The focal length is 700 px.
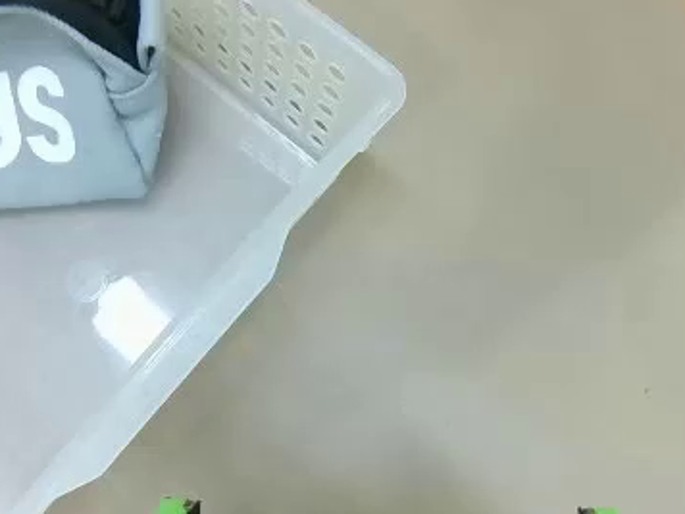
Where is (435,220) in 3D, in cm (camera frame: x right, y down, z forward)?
(3.7, -1.5, 27.4)

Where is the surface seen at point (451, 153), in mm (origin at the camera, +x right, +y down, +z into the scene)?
(45, -43, 282)

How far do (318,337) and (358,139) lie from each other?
0.088 meters

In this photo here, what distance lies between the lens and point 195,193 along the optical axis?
26.3 centimetres

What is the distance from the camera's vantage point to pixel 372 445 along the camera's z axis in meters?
0.251

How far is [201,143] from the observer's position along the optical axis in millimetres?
268

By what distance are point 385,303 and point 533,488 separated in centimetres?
9.3

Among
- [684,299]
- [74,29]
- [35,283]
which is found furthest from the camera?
[684,299]

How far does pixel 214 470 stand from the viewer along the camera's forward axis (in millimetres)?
242

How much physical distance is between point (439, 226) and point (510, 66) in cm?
8.5

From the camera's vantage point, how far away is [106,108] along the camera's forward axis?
215mm

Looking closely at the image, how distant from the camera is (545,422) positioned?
261 millimetres

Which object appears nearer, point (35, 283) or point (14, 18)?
point (14, 18)

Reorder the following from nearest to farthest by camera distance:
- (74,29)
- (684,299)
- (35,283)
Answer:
(74,29) → (35,283) → (684,299)

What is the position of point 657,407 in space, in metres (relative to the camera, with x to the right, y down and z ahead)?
(0.133, 0.062, 0.268)

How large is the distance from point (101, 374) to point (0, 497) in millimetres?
62

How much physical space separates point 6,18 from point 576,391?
0.809 ft

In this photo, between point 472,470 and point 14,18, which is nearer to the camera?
point 14,18

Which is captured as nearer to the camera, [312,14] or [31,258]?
[312,14]

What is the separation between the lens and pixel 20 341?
0.793ft

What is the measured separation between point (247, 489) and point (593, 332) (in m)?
0.151

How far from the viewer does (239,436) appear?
246mm

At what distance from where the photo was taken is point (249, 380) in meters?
0.251
